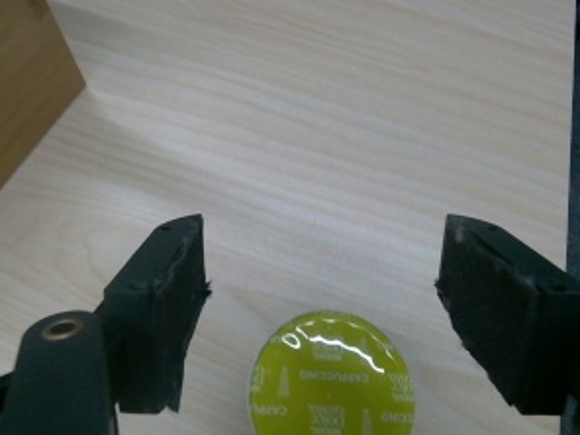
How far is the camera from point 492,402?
0.556 ft

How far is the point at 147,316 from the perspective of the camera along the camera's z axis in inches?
2.27

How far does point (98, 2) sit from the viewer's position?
0.268 m

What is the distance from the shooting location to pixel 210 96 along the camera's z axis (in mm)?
237

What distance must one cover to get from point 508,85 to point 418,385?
18.8 cm

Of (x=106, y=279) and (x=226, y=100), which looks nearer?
(x=106, y=279)

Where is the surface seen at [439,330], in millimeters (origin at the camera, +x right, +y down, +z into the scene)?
(64, 48, 182)

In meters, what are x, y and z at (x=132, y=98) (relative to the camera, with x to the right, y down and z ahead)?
(-0.087, -0.065, 0.233)

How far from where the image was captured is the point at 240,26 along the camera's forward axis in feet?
0.869

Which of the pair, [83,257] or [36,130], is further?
[36,130]

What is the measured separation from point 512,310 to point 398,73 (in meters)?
0.209

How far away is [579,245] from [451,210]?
969 millimetres

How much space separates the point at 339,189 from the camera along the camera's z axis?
0.697ft

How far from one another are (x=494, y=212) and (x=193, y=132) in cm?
15.9

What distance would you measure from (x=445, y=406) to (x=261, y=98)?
0.175m

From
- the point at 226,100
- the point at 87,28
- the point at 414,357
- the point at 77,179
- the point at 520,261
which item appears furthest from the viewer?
the point at 87,28

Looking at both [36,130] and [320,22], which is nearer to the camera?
[36,130]

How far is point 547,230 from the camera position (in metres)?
0.210

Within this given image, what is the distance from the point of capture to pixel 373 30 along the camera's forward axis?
271 mm

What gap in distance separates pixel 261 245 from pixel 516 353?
0.439ft

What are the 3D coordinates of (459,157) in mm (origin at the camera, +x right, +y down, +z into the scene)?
(90, -32, 227)

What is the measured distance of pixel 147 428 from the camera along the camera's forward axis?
6.22 inches

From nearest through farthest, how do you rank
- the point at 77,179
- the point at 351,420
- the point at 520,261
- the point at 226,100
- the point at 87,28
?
the point at 520,261 → the point at 351,420 → the point at 77,179 → the point at 226,100 → the point at 87,28
